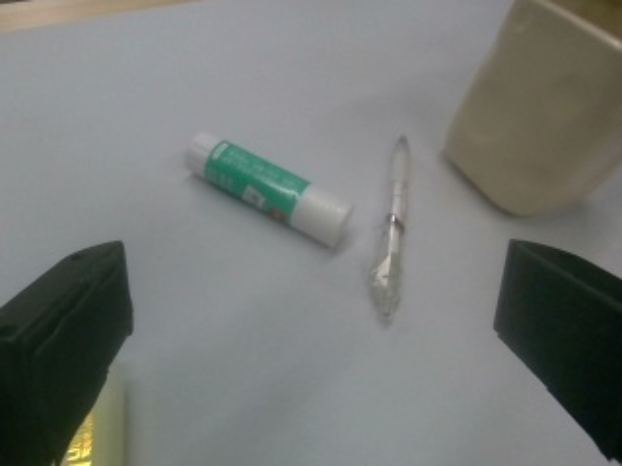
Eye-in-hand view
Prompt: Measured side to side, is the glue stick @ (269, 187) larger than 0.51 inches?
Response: Yes.

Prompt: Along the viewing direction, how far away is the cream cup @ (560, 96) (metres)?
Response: Roughly 0.204 metres.

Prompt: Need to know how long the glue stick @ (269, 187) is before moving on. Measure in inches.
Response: About 3.8 inches.

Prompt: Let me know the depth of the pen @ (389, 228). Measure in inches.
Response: Estimated at 9.1 inches.

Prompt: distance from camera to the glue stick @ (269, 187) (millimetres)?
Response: 221 millimetres, roughly.

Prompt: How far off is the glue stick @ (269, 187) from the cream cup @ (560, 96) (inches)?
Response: Looks like 5.9 inches.

